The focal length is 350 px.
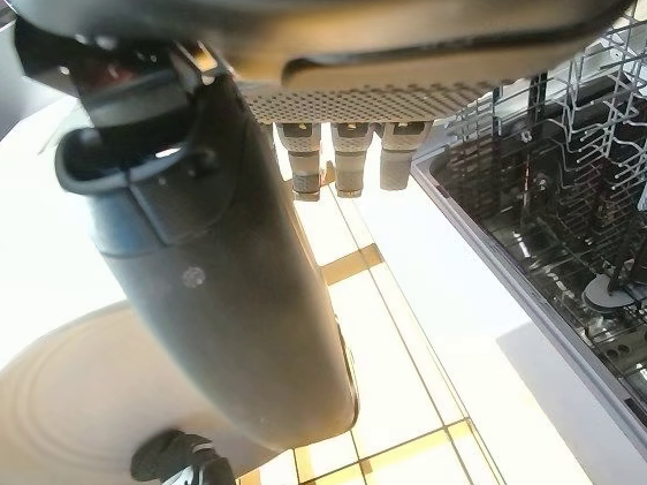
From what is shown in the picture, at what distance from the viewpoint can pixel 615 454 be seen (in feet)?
0.87

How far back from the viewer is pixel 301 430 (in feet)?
0.30

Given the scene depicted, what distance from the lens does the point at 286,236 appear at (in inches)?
2.56

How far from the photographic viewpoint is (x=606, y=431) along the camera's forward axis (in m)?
0.28

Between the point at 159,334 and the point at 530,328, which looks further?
the point at 530,328

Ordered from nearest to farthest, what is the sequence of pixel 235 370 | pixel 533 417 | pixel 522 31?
pixel 522 31
pixel 235 370
pixel 533 417

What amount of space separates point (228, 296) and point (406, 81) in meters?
0.05

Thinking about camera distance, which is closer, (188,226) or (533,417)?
(188,226)

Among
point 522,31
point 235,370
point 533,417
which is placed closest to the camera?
point 522,31

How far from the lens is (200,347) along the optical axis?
6.7 cm

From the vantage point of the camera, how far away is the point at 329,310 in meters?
0.08

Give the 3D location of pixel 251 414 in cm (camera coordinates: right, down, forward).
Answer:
(-1.7, 4.1, 8.2)

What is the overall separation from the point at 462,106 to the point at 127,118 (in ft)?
0.20

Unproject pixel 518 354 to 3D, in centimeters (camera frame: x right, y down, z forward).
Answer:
(18.5, 10.6, 33.3)

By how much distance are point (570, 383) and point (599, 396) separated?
23 millimetres

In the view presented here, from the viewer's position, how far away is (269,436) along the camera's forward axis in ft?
0.29

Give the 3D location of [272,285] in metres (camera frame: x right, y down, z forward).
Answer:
(-0.010, 0.008, 0.064)

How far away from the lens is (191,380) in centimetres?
7.5

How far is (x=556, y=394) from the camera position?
0.30 meters

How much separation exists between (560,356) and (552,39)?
37.6cm

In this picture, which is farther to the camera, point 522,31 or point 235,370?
point 235,370

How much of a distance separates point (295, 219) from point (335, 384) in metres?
0.05
